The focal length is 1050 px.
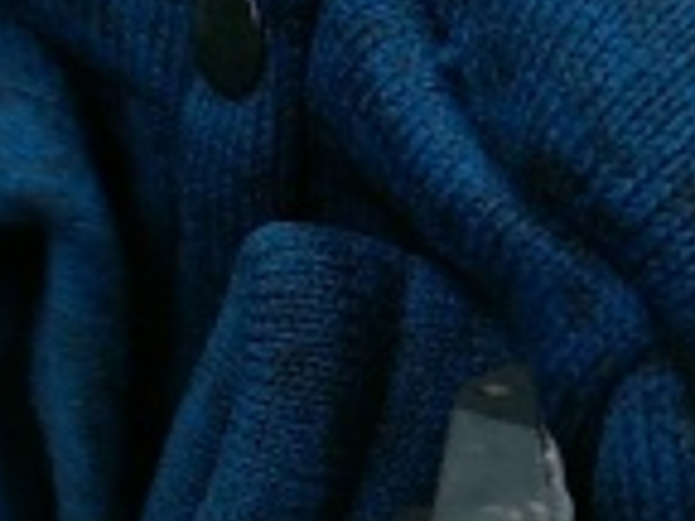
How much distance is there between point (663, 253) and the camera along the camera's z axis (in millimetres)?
81

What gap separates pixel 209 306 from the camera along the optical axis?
140 millimetres

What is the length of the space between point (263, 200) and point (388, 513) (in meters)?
0.041

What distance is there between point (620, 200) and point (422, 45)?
0.039 m

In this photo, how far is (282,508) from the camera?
0.125 meters

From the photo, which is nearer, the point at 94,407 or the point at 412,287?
the point at 412,287

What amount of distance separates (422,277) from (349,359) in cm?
1.3

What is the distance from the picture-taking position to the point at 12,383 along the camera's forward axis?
0.154m

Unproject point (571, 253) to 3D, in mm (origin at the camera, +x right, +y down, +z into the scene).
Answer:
(19, -1, 88)

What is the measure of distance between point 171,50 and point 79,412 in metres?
0.050

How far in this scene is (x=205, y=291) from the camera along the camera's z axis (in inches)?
5.49

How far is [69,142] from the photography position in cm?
13.5

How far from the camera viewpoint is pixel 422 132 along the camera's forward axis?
11.3 centimetres

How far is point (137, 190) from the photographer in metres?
0.143

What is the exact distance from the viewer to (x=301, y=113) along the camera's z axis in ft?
0.418

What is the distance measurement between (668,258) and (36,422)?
0.104 meters

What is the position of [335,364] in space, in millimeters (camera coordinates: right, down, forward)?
(-1, 12, 123)

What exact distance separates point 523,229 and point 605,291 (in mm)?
18

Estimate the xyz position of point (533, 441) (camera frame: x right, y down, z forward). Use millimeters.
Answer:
(15, 15, 83)

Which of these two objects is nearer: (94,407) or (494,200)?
(494,200)
